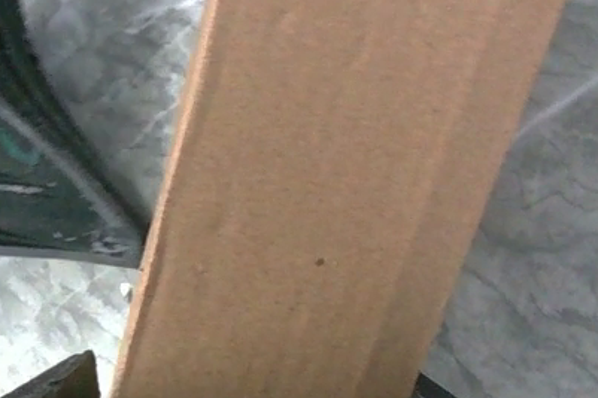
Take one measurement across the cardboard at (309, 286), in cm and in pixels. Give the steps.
Physical size ≈ 5.0 cm
Edges: (154, 228), (433, 333)
Apparent size = √((433 - 154)² + (333 - 228)²) = 298 px
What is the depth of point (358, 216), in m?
0.104
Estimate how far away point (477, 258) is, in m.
0.170
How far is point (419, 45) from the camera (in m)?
0.096
